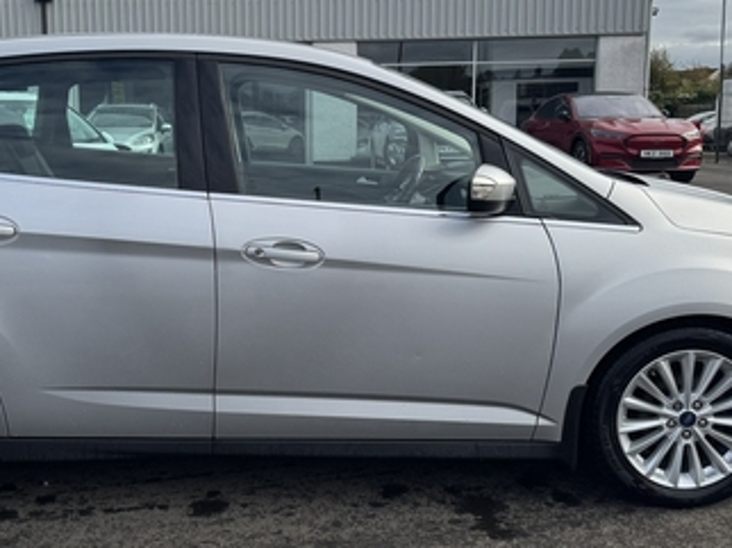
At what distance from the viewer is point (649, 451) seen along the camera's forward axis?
3770mm

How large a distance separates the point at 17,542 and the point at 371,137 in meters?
1.92

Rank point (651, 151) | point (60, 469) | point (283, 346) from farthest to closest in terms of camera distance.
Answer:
1. point (651, 151)
2. point (60, 469)
3. point (283, 346)

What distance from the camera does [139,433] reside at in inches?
138

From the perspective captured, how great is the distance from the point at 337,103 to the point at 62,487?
6.17 feet

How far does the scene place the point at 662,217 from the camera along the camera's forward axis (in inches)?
144

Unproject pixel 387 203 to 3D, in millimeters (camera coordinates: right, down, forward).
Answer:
(74, -251, 3515)

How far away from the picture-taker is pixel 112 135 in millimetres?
3538

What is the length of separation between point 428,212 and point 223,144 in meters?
0.77

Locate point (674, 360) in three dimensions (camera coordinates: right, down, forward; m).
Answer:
(1.11, 0.31, 3.69)

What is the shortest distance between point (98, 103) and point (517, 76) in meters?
20.0

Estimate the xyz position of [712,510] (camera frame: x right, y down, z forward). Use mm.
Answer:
(1282, 877, 3825)

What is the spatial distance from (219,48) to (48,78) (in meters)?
0.64

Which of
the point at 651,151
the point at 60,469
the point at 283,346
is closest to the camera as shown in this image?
the point at 283,346

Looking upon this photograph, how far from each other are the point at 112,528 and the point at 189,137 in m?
1.44

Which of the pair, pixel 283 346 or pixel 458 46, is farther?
pixel 458 46

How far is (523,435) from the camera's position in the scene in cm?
364

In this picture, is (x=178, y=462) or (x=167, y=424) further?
(x=178, y=462)

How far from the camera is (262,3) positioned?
22.2 meters

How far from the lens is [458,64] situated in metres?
22.6

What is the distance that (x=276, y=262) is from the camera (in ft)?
11.1

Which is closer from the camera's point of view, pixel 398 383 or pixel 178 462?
pixel 398 383

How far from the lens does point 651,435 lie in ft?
12.3
